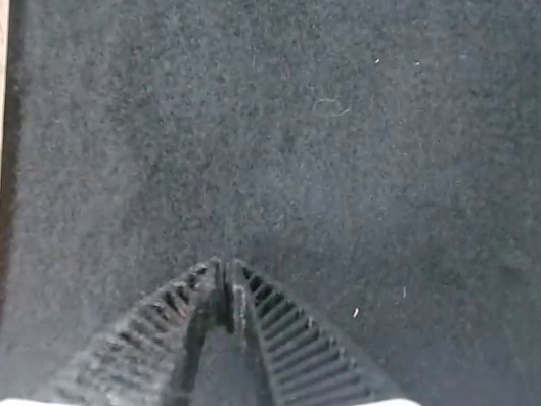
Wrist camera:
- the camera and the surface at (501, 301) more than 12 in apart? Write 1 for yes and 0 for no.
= 0
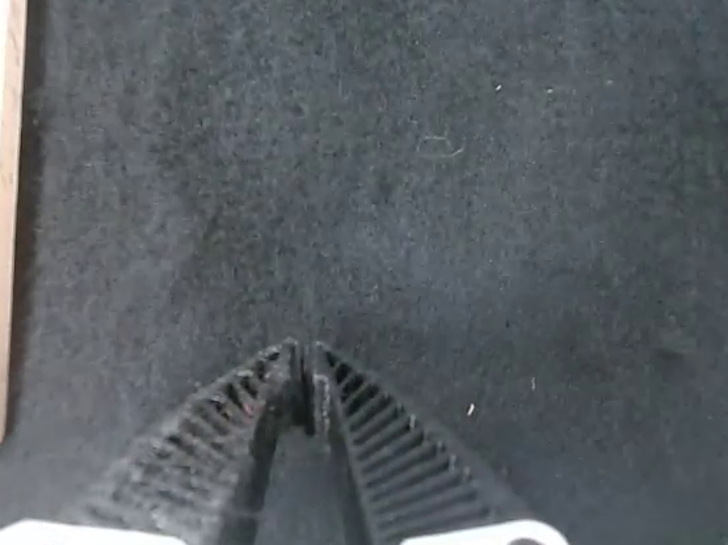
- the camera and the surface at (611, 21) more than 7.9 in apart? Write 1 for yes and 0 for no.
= 0
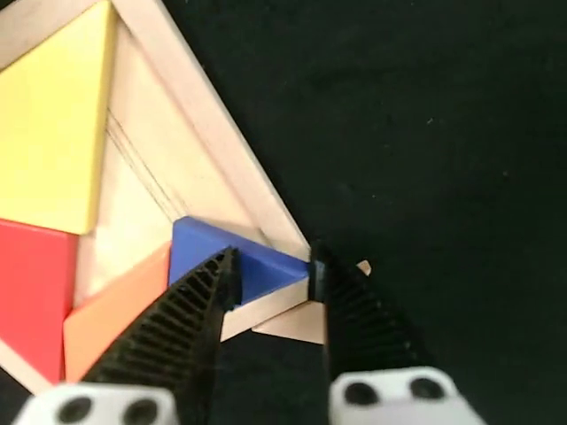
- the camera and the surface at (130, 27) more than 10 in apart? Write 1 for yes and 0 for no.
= 0
